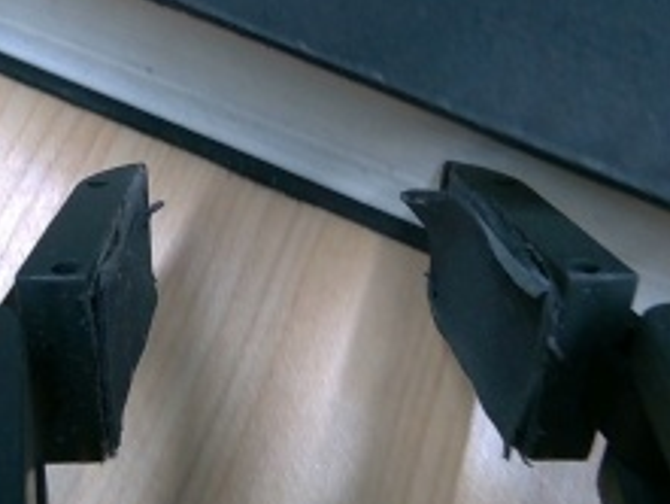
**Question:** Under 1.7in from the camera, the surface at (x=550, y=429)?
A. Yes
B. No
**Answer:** B

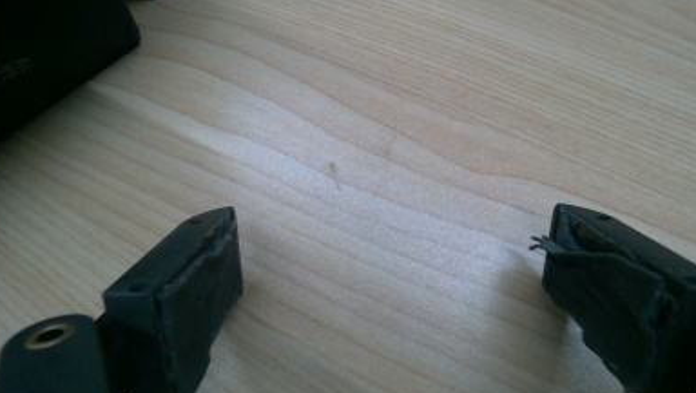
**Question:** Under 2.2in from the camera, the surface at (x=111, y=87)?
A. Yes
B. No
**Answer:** B

